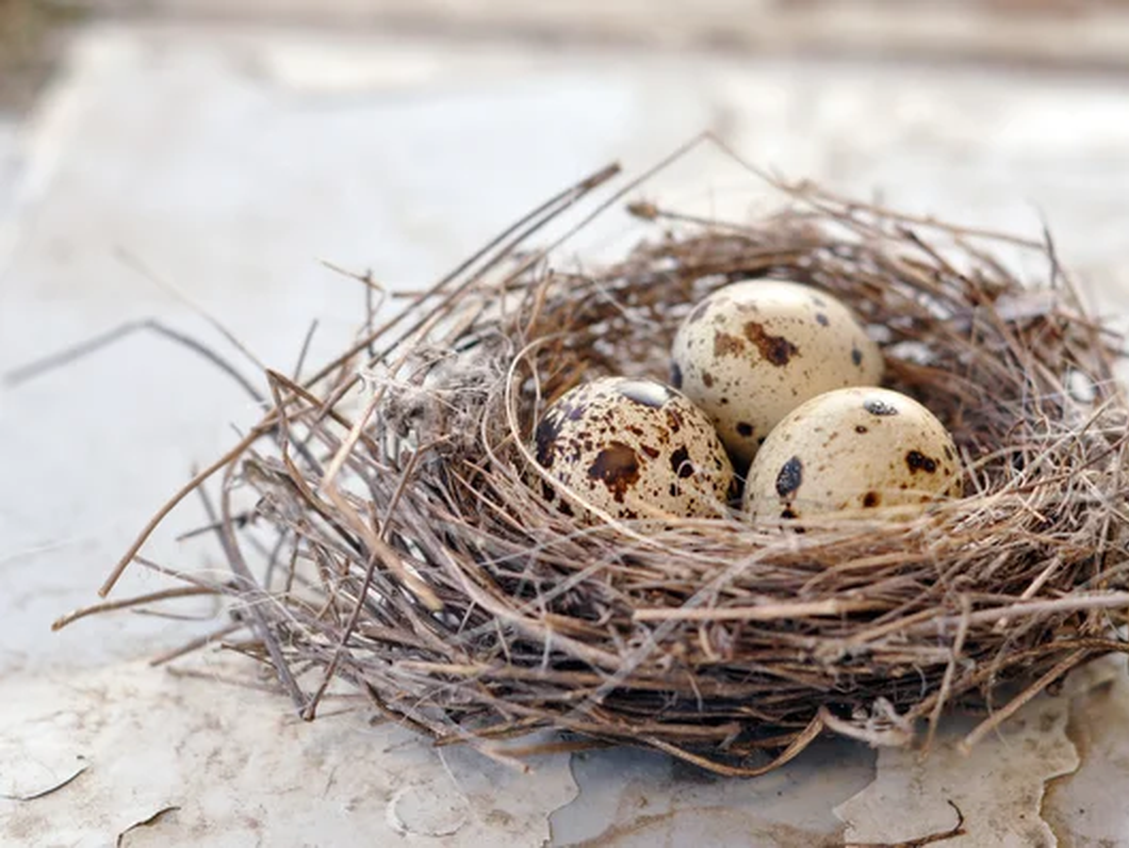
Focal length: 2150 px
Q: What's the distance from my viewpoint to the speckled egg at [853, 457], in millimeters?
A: The camera is 313 millimeters from the speckled egg at [853, 457].
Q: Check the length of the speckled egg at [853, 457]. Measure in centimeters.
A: Best guess, 3.0 centimeters.
